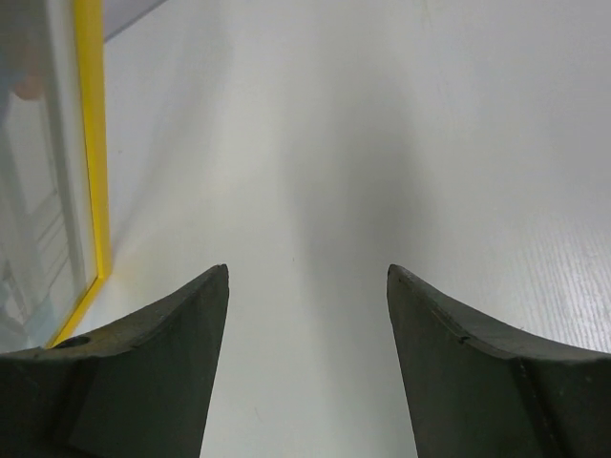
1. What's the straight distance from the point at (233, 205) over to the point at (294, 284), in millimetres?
119 mm
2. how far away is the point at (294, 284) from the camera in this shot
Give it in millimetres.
391 mm
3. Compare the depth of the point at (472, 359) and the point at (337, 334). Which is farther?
the point at (337, 334)
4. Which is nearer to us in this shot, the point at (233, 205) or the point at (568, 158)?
the point at (568, 158)
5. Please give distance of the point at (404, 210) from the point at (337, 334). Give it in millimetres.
137 mm
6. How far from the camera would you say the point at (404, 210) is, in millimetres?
346 mm
